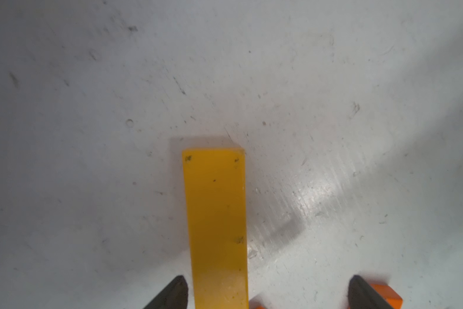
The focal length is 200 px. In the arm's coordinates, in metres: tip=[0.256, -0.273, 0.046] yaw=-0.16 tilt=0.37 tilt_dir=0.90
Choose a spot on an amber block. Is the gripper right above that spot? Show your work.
Amber block: at (215, 234)
Going straight down, the gripper lands at: (249, 248)
Error right in the picture ≈ -0.020 m
Error up in the picture ≈ 0.016 m
Picture right, in the arm's axes = (cos(yaw), sin(yaw)) = (cos(-0.16), sin(-0.16)) = (0.987, -0.159)
Picture up, in the arm's axes = (-sin(yaw), cos(yaw)) = (0.159, 0.987)
Move = error right × picture right + error up × picture up = -0.020 × (0.987, -0.159) + 0.016 × (0.159, 0.987) = (-0.017, 0.019) m
Target = tip + move = (0.256, -0.273) + (-0.017, 0.019) = (0.239, -0.254) m
Distance to move = √((-0.017)² + 0.019²) = 0.025 m
Lined up (within 0.02 m)? 0.025 ≥ 0.02, so no
